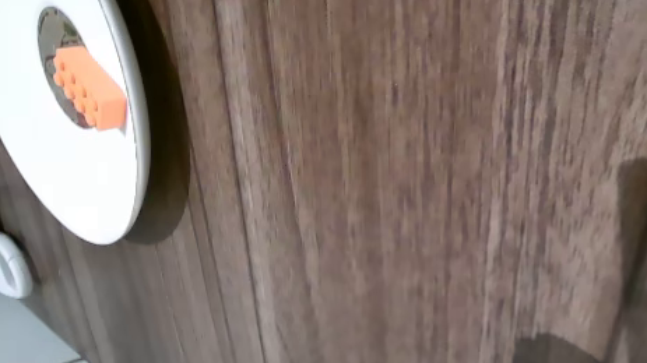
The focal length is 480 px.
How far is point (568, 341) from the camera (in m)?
0.128
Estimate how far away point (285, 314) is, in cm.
20.7
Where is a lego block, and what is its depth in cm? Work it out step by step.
Position in the image: (99, 99)
Edge pixels: (58, 49), (120, 126)
Size in the image = √((120 - 58)² + (126 - 49)²) = 99 px
Actual size ≈ 4.4 cm
Distance = focal length × actual size / size in the image = 480 × 4.4 / 99 = 21.3 cm
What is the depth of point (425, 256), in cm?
14.8
